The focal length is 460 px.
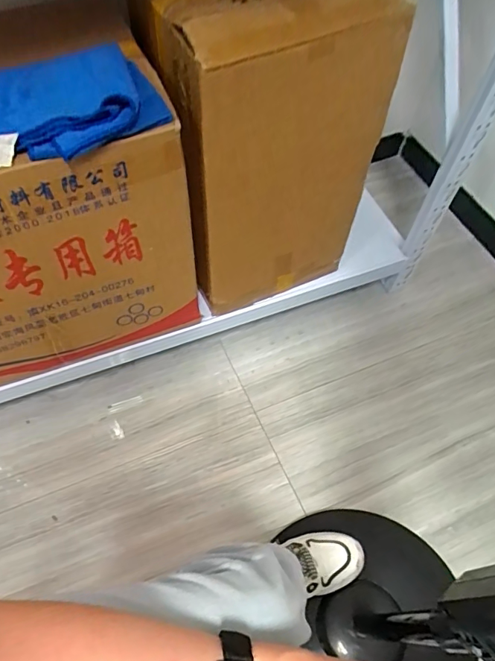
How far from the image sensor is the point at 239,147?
2.405 feet

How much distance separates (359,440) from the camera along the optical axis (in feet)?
3.390

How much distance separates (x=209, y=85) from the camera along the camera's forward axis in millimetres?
614

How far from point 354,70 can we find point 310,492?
746 millimetres

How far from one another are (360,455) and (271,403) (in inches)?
9.04

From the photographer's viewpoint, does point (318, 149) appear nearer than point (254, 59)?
No

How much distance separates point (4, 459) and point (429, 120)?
1.459m

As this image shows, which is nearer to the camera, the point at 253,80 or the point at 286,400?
the point at 253,80

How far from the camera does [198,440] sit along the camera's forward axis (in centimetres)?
101.7

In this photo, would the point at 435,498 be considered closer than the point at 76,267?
No

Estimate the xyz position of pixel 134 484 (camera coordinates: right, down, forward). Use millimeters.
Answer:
(-246, 336, 951)

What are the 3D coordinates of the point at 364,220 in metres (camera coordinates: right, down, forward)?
(0.269, -0.249, 1.137)

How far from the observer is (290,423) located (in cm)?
104.6

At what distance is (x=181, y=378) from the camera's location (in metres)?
1.093

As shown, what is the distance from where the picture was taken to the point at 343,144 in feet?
2.582

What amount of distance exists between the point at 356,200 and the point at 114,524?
799mm

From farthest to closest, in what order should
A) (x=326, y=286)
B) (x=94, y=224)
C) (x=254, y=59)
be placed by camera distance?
(x=326, y=286)
(x=94, y=224)
(x=254, y=59)

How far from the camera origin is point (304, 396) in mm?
1089

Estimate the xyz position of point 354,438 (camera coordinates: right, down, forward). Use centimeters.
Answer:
(24.0, 24.8, 103.6)

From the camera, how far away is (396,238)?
118.0cm

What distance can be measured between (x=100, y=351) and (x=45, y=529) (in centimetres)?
39.0

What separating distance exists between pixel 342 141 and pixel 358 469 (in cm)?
64.4

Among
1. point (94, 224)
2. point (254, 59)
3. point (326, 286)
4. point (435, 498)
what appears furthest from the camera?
point (326, 286)
